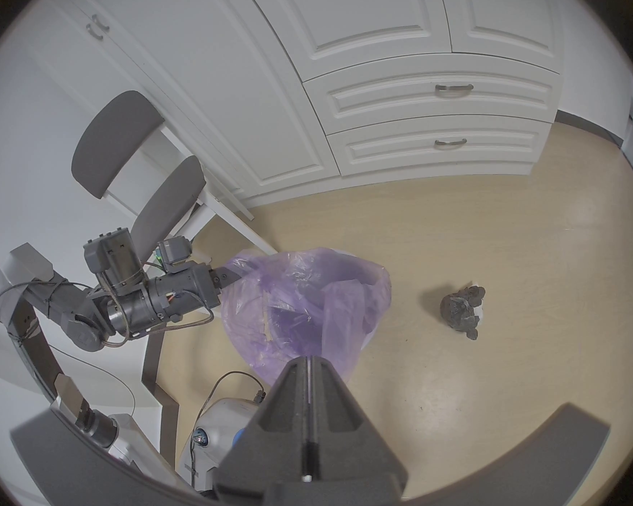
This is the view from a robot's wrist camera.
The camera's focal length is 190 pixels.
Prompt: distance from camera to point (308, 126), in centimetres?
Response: I'd estimate 53.3 centimetres.

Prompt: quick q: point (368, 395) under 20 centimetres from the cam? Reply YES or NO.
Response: NO

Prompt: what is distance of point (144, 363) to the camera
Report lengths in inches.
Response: It's roughly 26.6 inches from the lens.

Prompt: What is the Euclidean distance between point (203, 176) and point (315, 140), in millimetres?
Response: It's about 380 millimetres.

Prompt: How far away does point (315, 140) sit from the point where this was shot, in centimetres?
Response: About 57.6 centimetres from the camera.

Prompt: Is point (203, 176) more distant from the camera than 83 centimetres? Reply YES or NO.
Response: NO

